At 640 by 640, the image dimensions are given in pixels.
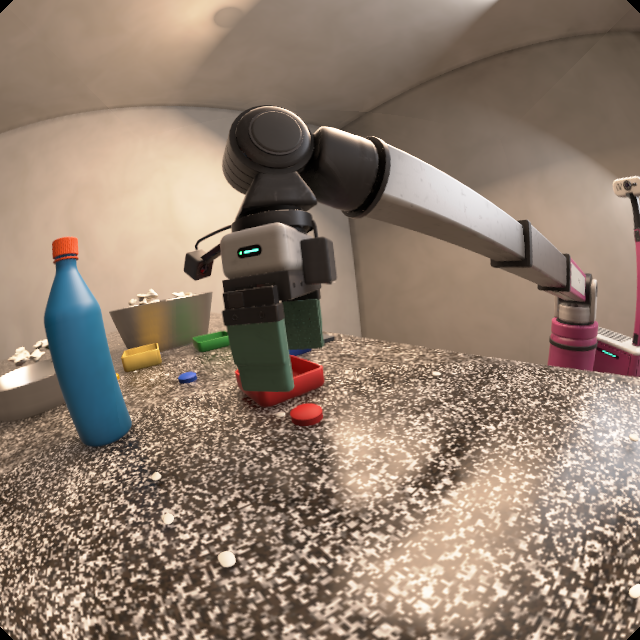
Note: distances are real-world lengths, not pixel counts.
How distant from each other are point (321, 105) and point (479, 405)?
2.454 meters

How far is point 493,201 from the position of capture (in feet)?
4.410

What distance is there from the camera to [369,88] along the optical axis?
5.006 feet

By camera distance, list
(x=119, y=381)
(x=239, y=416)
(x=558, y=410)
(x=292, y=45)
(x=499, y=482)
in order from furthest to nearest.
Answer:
(x=292, y=45)
(x=119, y=381)
(x=239, y=416)
(x=558, y=410)
(x=499, y=482)

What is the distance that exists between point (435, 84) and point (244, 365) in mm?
2337

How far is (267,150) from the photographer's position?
169 mm

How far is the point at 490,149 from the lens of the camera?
1.235 m

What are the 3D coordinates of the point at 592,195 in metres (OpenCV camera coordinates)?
(1.518, -0.693, 0.805)

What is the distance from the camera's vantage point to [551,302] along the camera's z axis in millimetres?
1180

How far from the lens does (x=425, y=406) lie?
9.48 inches

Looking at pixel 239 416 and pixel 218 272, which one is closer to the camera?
pixel 239 416

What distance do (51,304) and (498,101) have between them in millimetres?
2191

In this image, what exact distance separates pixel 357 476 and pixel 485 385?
187 mm

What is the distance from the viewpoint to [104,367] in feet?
0.684

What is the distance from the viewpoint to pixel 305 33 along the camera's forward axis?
0.903m

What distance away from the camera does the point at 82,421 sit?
18.1cm

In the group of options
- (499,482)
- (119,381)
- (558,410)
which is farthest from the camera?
(119,381)

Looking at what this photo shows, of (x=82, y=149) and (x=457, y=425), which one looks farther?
(x=82, y=149)

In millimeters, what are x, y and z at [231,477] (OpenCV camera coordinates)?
(-67, 119, 170)

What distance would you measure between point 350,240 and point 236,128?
2.385 metres

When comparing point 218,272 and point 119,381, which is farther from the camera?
point 218,272

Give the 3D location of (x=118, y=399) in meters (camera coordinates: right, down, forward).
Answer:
(-0.217, 0.086, 0.222)

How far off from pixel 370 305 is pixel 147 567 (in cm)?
245.2
